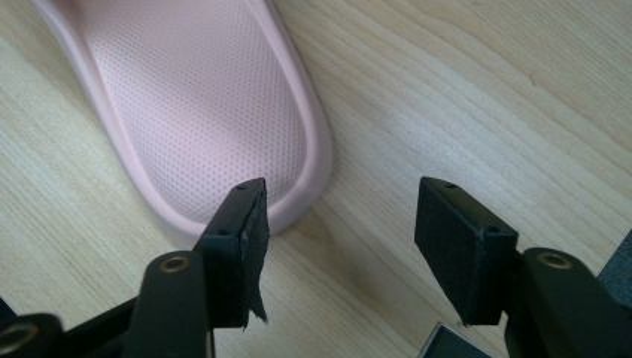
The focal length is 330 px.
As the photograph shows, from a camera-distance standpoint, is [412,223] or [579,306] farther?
[412,223]

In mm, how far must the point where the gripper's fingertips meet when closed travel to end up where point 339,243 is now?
45

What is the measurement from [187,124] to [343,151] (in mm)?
72

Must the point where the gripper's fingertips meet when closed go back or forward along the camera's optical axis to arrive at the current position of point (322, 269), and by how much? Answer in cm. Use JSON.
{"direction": "forward", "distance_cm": 3.6}

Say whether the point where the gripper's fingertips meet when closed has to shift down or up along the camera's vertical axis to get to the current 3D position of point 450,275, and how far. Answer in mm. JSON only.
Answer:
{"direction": "down", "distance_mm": 18}

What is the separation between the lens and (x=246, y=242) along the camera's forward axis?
72 mm

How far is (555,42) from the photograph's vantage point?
0.169 metres

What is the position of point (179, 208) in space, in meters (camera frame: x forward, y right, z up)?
(0.125, -0.053, -0.011)

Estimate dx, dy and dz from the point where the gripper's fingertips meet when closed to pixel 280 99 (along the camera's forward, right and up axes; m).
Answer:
(0.019, -0.023, 0.039)

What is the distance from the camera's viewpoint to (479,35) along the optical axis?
6.68 inches

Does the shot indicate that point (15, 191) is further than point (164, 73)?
Yes

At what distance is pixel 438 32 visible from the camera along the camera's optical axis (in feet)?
0.557

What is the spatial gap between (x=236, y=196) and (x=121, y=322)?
38 mm

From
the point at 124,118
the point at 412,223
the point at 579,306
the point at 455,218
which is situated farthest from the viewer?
the point at 412,223

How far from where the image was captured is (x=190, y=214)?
0.125 m

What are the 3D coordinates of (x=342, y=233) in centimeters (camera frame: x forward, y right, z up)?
(15.1, 1.2, -2.5)

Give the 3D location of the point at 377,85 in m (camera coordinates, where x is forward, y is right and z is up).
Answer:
(0.164, 0.032, 0.047)

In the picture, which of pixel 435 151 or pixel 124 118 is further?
pixel 435 151

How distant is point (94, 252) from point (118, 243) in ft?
0.037

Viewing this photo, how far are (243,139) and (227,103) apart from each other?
16 mm

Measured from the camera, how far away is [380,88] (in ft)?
0.538

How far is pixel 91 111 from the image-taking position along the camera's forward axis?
0.161 metres

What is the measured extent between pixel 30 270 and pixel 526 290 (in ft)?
0.631

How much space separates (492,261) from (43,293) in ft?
0.594

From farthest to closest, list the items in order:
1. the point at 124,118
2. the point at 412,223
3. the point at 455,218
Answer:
the point at 412,223 → the point at 124,118 → the point at 455,218

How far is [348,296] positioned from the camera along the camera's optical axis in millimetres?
146

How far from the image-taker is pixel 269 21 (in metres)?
0.139
